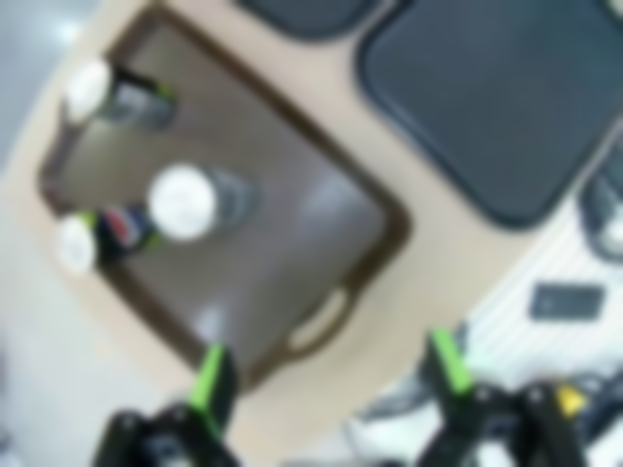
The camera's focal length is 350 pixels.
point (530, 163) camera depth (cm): 31.4
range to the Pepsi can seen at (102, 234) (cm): 25.8
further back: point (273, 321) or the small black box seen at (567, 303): small black box seen at (567, 303)
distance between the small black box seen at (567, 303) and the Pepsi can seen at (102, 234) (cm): 64.0
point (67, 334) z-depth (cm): 41.2
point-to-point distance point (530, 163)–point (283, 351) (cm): 32.9
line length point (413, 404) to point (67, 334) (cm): 52.9
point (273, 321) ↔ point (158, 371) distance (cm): 18.0
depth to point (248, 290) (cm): 36.7
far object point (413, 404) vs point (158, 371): point (413, 404)
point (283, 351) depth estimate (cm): 36.2
